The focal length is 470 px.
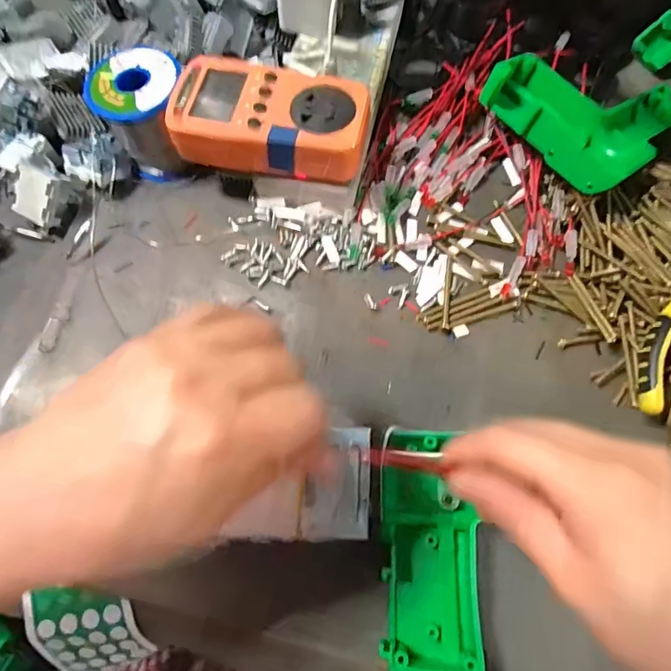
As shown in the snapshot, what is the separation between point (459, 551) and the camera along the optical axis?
0.26m

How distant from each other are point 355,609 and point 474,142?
1.091ft

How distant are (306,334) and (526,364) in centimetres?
14.7

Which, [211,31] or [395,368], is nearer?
[395,368]

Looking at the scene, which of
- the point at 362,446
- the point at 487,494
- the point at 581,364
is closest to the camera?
the point at 487,494

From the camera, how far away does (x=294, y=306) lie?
32.6 cm

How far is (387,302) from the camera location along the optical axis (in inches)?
12.75

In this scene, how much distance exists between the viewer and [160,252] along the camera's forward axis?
0.34m

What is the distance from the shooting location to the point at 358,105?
0.989 feet

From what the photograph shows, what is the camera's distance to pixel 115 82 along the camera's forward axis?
0.32m

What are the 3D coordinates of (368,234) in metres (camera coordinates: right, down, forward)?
(0.024, -0.073, 0.340)

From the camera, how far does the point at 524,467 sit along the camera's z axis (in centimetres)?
16.9

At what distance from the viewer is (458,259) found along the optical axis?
33.5cm

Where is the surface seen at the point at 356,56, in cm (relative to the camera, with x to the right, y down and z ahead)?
(1.6, -21.8, 36.8)

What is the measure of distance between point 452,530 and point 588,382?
0.430 feet

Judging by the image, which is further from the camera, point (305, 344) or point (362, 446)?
point (305, 344)

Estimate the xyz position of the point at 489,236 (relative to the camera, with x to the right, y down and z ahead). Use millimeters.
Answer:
(112, -72, 341)

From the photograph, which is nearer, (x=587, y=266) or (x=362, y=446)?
(x=362, y=446)

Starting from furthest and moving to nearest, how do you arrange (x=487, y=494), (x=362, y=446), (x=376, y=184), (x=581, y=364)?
(x=376, y=184) > (x=581, y=364) > (x=362, y=446) > (x=487, y=494)

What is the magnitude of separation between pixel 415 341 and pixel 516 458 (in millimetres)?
150

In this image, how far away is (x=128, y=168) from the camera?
0.36 metres

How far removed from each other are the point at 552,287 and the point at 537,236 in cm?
3.9

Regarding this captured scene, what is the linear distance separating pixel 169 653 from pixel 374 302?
1.004 feet
